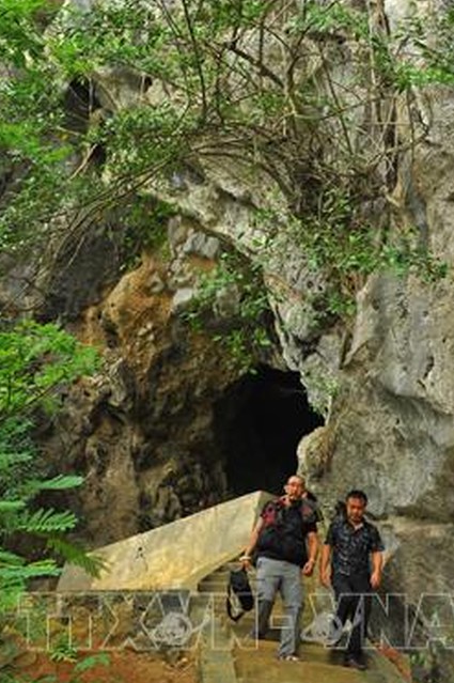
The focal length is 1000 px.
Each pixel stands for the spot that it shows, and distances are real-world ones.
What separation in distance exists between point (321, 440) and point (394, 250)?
127 inches

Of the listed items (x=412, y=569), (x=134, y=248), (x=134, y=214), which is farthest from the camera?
(x=134, y=248)

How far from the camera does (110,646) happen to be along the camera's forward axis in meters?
8.32

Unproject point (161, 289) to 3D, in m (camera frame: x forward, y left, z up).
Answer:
(17.39, 1.13, 0.91)

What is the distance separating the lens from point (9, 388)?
6.22 m

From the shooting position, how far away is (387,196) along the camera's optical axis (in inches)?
420

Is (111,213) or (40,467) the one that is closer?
(111,213)

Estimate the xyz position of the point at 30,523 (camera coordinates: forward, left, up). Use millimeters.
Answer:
(6009, 1184, -1094)

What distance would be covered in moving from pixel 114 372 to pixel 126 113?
830 centimetres

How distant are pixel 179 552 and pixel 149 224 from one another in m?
6.28

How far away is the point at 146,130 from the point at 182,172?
14.8ft

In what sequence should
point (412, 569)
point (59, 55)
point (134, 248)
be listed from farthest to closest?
point (134, 248) > point (412, 569) > point (59, 55)

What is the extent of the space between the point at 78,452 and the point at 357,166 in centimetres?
967

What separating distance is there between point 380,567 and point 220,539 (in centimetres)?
370

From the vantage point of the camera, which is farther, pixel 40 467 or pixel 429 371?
pixel 40 467

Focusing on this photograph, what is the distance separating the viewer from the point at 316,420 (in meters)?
21.2

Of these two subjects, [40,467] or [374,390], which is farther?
[40,467]

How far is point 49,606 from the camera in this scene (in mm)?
8442

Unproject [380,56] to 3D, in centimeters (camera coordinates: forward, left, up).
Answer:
(977, -150, 279)

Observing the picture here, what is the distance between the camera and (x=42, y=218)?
31.4ft

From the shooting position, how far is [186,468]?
1851 cm

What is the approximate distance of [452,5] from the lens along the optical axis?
10265 mm

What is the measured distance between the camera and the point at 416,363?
391 inches
